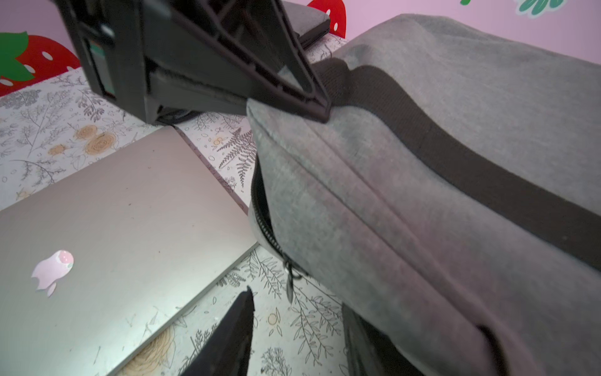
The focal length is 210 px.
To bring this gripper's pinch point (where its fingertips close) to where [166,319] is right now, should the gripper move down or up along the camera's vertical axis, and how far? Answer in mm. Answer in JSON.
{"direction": "down", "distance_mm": 49}

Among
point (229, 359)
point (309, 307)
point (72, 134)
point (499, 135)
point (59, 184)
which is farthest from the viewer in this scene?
point (72, 134)

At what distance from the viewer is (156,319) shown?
0.547ft

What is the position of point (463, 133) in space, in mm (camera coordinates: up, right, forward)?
(32, 113, 143)

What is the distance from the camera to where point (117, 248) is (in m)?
0.200

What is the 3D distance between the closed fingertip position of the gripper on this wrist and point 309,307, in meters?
0.096

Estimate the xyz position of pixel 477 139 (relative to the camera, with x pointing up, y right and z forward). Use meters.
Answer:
(0.028, 0.122, 0.141)

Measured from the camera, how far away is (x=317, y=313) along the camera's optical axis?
0.577 ft

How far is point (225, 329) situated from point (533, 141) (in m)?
0.211

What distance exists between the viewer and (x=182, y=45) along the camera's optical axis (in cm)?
6.6

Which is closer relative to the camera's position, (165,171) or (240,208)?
(240,208)

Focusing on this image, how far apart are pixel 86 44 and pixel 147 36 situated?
0.027m

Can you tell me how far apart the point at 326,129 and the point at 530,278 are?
11.1cm

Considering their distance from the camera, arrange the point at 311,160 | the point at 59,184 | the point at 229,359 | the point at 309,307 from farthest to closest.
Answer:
the point at 59,184 > the point at 309,307 > the point at 311,160 > the point at 229,359

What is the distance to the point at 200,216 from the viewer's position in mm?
217

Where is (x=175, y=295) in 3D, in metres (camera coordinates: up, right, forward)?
(-0.086, -0.102, 0.176)

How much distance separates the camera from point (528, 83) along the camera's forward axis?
0.576 feet

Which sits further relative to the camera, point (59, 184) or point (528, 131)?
point (59, 184)

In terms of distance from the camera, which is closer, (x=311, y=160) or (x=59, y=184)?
(x=311, y=160)

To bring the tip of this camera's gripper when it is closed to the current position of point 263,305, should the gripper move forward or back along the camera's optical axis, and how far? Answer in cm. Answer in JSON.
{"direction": "forward", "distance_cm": 8.5}

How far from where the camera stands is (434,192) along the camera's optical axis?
11.2cm

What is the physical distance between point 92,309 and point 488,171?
1.000 ft

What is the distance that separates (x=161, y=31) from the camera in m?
0.063

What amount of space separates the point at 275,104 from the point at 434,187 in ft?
0.309

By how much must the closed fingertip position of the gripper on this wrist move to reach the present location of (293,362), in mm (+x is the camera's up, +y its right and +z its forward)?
(-74, -3, 63)

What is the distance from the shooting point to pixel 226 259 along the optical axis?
192 mm
